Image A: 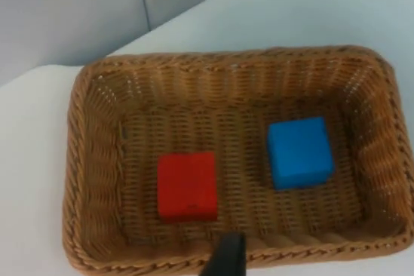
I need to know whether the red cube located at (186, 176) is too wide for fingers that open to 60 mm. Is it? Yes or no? no
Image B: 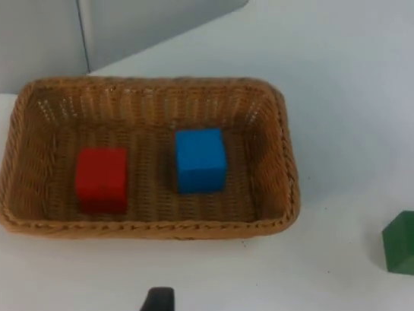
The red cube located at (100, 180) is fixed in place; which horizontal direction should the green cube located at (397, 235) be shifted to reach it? left
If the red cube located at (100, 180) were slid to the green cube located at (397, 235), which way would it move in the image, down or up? down
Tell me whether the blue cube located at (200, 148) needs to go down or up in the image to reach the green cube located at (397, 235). down
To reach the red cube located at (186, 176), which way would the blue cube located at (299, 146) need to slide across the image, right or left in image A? left
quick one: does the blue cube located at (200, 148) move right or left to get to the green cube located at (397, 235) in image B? right
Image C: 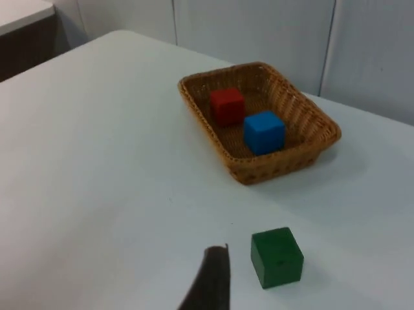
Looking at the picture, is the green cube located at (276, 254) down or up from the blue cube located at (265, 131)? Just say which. down
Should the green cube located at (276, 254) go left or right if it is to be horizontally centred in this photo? left
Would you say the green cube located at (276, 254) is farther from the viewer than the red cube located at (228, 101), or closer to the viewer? closer
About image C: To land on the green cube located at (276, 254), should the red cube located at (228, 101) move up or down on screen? down
